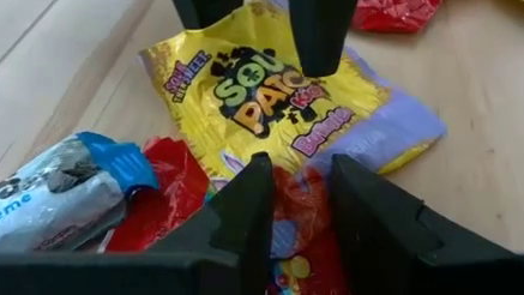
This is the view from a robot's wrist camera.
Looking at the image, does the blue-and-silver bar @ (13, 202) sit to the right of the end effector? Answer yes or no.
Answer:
no
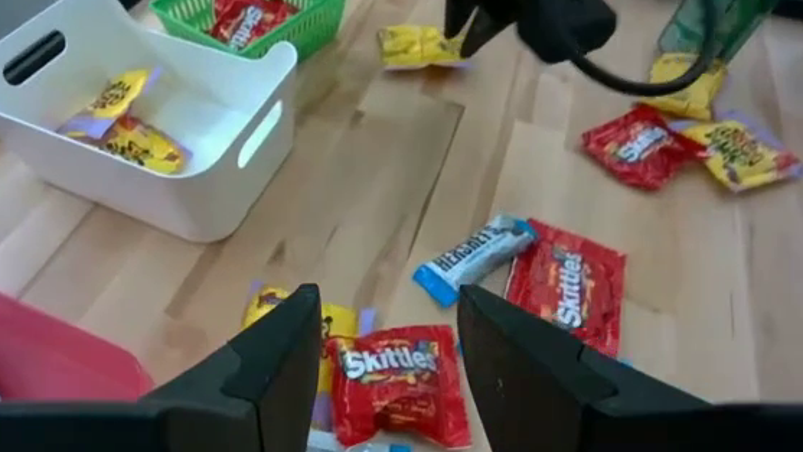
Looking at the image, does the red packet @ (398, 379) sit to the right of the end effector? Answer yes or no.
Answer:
yes
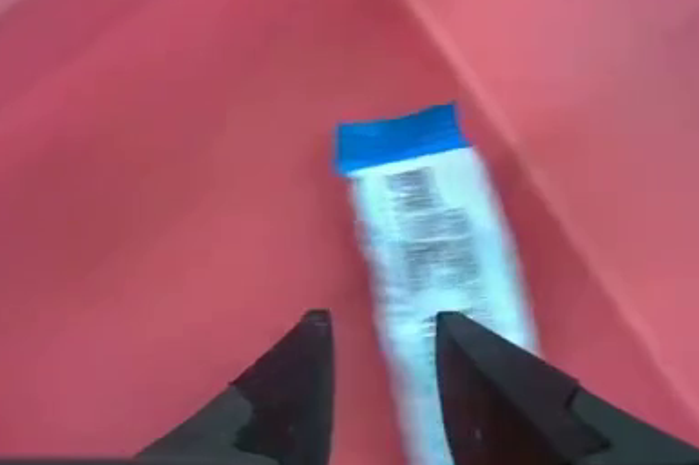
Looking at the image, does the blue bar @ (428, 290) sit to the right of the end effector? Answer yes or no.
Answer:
yes
